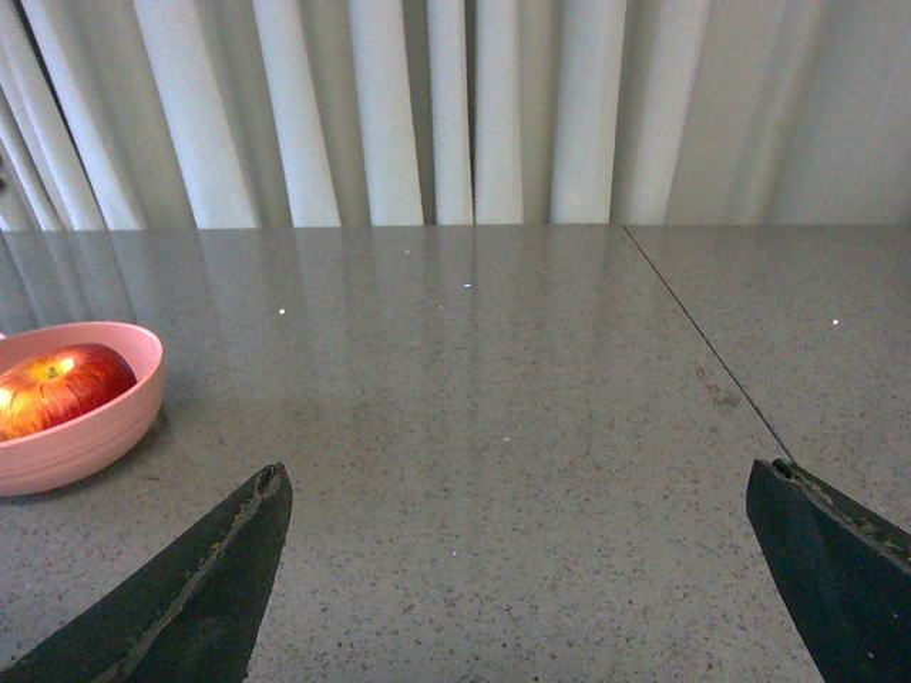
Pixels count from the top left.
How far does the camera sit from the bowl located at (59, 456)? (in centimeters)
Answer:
28.5cm.
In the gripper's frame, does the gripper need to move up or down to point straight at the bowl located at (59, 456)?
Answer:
Down.
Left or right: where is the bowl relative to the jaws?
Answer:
Left.
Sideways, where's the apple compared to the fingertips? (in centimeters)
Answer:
Left: 22.9cm.
